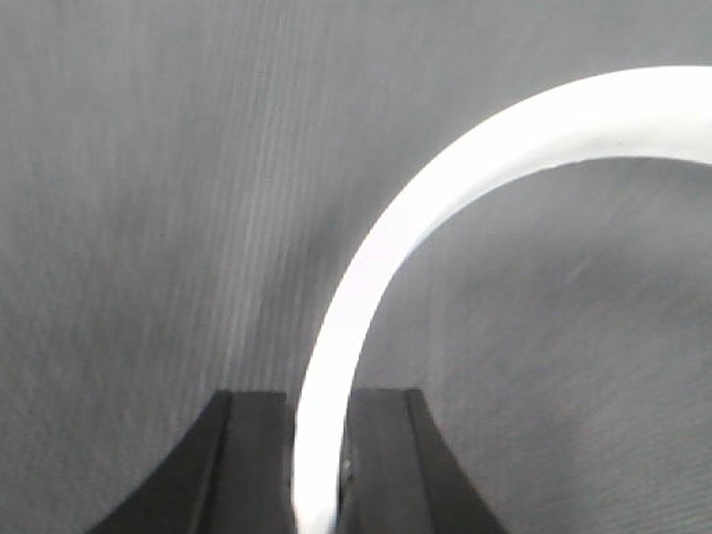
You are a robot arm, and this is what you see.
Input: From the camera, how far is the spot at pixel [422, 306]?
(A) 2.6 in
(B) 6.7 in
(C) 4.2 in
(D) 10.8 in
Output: (B)
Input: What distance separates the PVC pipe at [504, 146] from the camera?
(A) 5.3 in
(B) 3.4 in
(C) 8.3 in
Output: (A)
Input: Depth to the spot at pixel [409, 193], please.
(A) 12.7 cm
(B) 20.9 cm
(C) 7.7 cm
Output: (A)
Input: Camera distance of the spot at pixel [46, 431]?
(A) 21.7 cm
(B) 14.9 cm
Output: (B)
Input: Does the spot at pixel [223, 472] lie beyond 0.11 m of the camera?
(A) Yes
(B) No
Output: (B)
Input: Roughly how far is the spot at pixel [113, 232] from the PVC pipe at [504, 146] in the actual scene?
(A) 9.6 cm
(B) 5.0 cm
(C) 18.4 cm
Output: (A)
